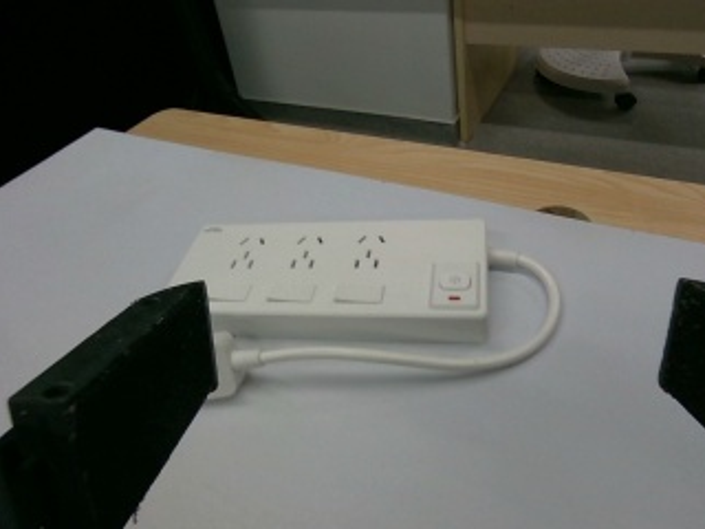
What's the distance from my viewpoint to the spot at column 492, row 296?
The depth of the spot at column 492, row 296 is 0.303 m.

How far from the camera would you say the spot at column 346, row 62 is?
Measured from the camera, the spot at column 346, row 62 is 1.539 m away.

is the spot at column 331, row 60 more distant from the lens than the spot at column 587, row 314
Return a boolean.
True

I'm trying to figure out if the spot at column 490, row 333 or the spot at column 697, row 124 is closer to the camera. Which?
Weighing the spot at column 490, row 333 against the spot at column 697, row 124 for camera distance, the nearer is the spot at column 490, row 333.

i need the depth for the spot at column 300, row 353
The range from the camera to the spot at column 300, row 353 is 0.269 m.

